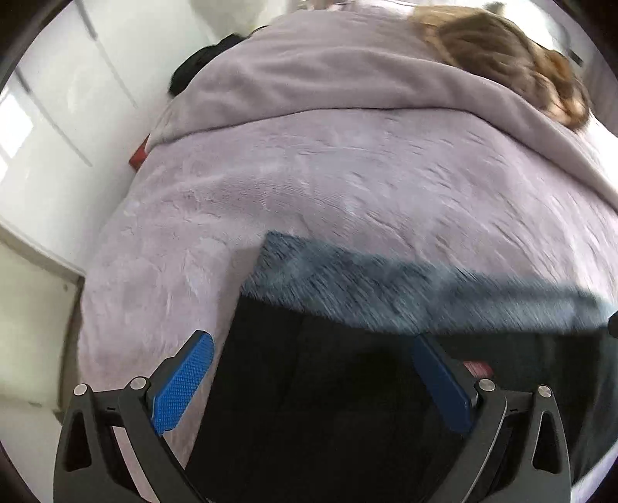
1. Estimate the distance from the camera to the lilac blanket seen at (348, 185).
(1) 0.061 m
(2) 0.035 m
(3) 0.107 m
(4) 0.188 m
(4) 0.188 m
2. Checking: how far is the point at (442, 320) from my camera right now?
(1) 0.112 m
(2) 0.052 m
(1) 0.112 m
3. how far away is the point at (341, 374) from the camera in this shot
(1) 0.109 m
(2) 0.227 m
(1) 0.109 m
4. How much more distant from the viewpoint is the point at (324, 102) than the point at (276, 361)?
(1) 0.198 m
(2) 0.111 m
(3) 0.353 m
(2) 0.111 m
